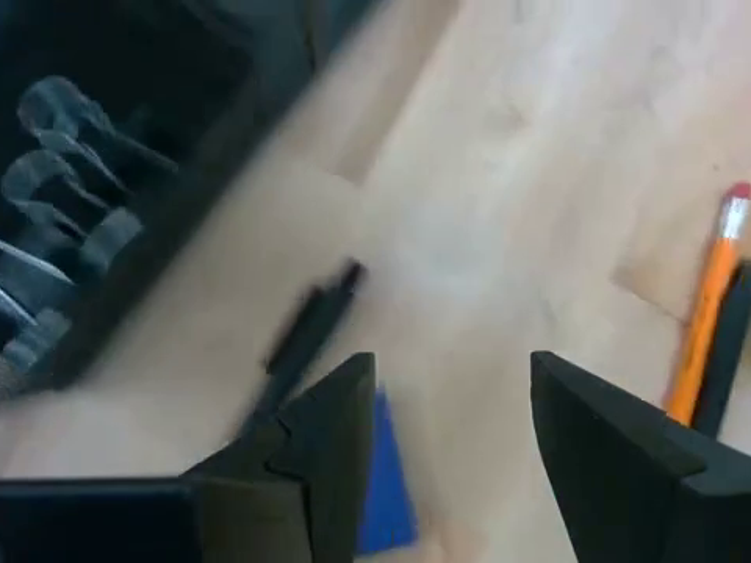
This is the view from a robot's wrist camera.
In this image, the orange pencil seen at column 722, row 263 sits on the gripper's right.
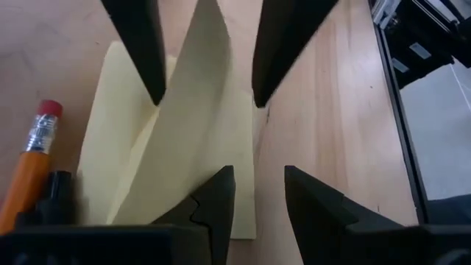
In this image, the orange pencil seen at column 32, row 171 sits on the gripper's left.
